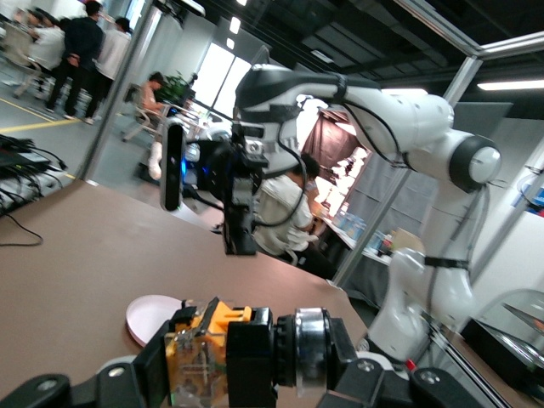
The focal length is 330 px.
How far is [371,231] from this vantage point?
1.684 m

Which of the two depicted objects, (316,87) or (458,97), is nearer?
(316,87)

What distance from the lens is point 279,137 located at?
0.507 metres

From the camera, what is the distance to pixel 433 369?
0.105 meters

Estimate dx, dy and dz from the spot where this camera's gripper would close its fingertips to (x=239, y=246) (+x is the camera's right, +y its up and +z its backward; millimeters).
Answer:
(-36, 12, -269)

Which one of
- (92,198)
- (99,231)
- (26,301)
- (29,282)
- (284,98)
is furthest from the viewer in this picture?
(92,198)

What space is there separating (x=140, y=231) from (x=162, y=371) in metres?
1.085

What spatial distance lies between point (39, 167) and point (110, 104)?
0.328 metres

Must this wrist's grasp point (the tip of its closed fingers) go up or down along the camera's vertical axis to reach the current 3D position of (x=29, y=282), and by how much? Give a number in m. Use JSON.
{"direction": "down", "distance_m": 0.094}

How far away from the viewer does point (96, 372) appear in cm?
56.6

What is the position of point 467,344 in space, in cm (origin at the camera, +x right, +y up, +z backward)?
(109.4, -77.9, -185.6)

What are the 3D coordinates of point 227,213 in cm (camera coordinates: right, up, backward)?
(-6.3, -0.8, -44.0)

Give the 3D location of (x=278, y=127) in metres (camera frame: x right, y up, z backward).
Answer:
(0.006, 0.122, -0.505)

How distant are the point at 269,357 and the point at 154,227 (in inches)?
46.74

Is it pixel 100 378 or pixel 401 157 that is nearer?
pixel 100 378

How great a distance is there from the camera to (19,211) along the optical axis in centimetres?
89.8

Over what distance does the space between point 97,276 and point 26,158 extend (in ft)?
2.092

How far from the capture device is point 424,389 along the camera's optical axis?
9.6 centimetres

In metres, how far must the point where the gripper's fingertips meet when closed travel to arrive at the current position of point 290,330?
0.041

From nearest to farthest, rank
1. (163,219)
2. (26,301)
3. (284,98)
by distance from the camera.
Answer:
(284,98) → (26,301) → (163,219)

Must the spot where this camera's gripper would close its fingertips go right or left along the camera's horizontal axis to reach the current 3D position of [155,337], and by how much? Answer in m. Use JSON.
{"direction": "left", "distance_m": 0.040}

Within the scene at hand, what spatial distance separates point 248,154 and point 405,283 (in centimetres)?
65.3

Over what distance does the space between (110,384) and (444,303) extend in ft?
2.736

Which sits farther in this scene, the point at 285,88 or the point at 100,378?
the point at 285,88

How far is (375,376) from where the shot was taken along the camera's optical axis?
105 mm

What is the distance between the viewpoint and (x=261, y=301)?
1.096 m

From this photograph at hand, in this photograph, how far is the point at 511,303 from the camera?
1857mm
